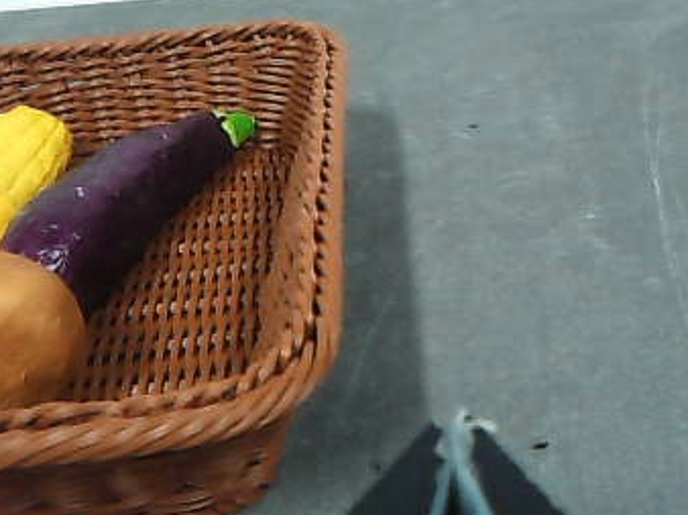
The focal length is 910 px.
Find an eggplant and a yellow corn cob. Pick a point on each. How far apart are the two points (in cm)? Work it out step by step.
Eggplant: pixel (88, 226), depth ≈ 32.3 cm
Yellow corn cob: pixel (15, 155), depth ≈ 37.2 cm
Offset in the image plane ≈ 5.8 cm
Depth offset = 37.2 - 32.3 = 4.9 cm
Total distance = √(offset in the image plane² + depth offset²) = √(5.8² + 4.9²) = 7.6 cm
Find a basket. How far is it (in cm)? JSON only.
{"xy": [214, 338], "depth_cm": 32.9}
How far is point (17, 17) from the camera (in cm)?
68.3
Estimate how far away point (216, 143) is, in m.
0.414
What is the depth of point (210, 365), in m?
0.317
